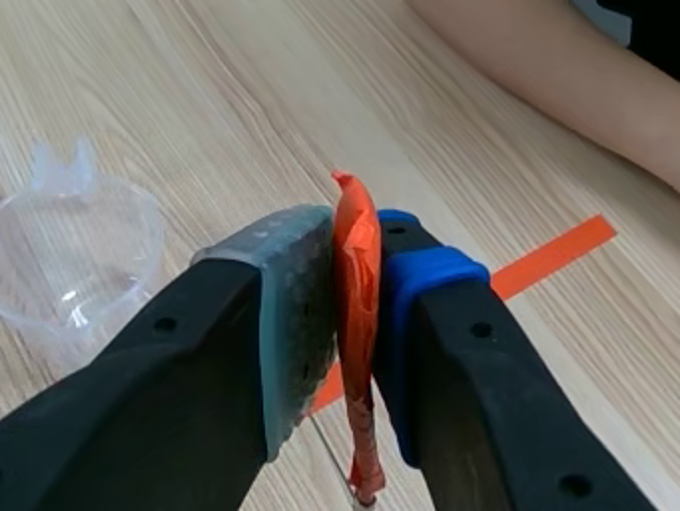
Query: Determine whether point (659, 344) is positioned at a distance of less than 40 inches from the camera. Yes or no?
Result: Yes
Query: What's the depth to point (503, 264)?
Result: About 20.2 inches
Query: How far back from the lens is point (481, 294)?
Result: About 3.9 inches
